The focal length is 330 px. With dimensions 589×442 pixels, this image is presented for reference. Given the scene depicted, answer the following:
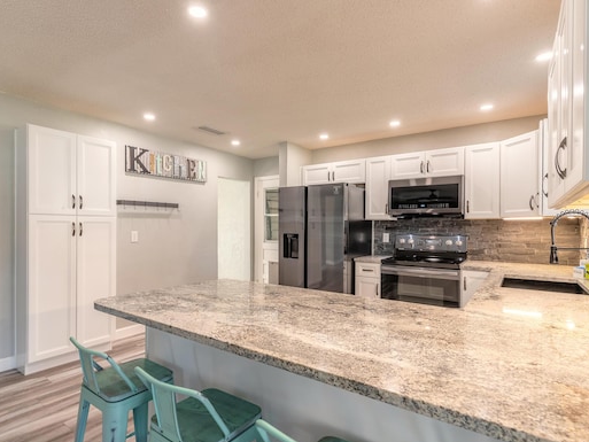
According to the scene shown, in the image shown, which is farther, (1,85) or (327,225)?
(327,225)

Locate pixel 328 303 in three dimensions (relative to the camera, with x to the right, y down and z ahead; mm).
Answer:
(158, 391, 1588)

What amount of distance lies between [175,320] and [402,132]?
368 cm

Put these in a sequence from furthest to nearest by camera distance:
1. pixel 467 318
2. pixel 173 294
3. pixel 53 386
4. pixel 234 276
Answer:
pixel 234 276 > pixel 53 386 > pixel 173 294 > pixel 467 318

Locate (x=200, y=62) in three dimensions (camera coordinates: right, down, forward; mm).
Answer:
(-665, -1109, 2321)

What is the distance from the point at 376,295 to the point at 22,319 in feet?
11.0

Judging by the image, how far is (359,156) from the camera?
459 cm

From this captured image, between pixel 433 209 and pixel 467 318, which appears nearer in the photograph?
pixel 467 318

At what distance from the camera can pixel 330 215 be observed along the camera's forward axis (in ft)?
12.8

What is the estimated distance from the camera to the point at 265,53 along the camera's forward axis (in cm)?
223

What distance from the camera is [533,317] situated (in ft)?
4.76

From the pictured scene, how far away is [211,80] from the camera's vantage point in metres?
2.61

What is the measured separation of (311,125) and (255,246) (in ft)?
7.92

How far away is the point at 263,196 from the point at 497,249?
3.30 meters

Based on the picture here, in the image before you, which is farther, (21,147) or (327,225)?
(327,225)

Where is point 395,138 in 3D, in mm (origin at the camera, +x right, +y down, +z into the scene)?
(1262, -1043, 4348)

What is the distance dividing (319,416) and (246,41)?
2.05 metres

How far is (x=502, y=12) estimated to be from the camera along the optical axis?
189 cm

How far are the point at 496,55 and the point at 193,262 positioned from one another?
386 cm

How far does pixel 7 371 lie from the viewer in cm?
273

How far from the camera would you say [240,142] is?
455 cm

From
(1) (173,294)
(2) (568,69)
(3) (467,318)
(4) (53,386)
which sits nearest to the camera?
(2) (568,69)

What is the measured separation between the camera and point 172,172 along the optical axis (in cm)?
422
